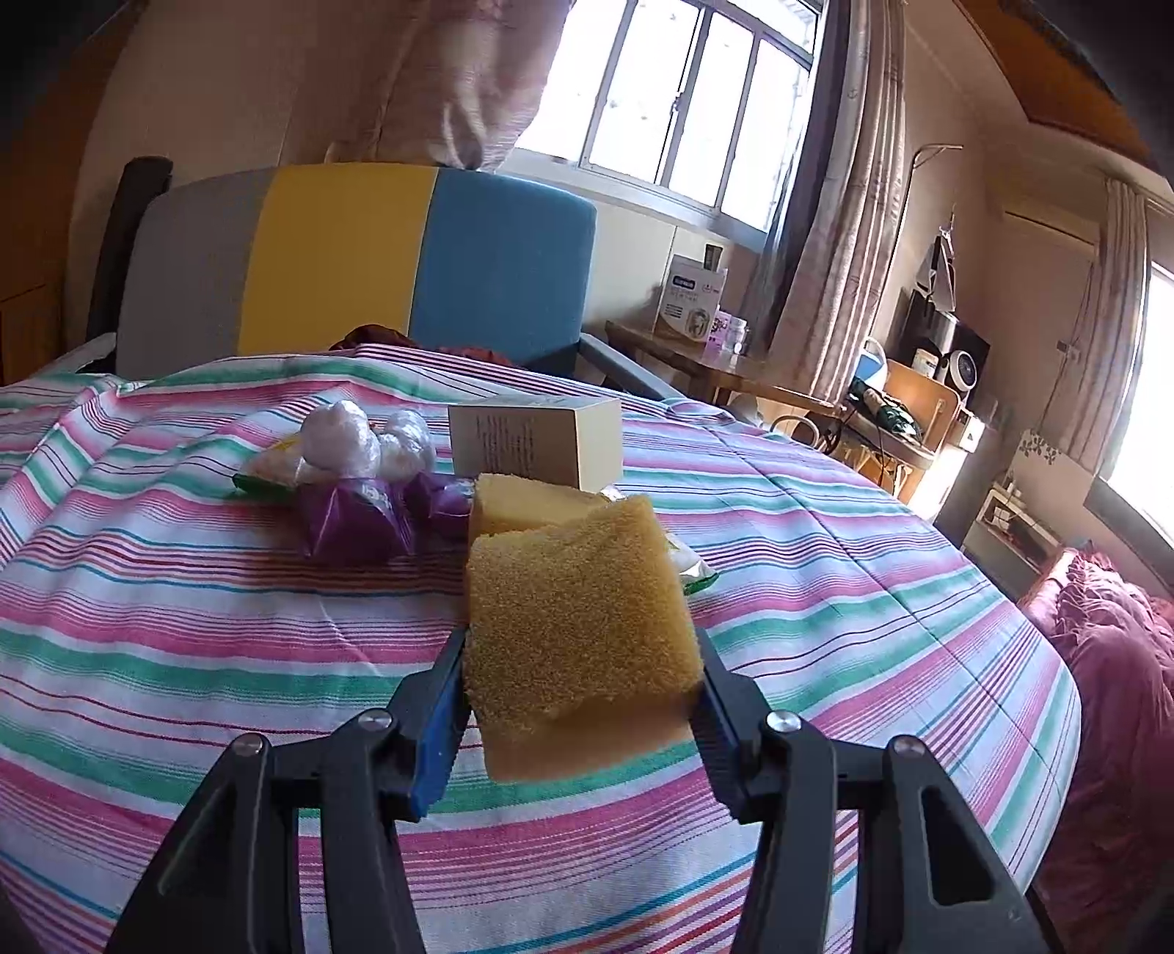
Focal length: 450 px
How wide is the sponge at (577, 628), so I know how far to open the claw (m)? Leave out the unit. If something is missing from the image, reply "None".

0.053

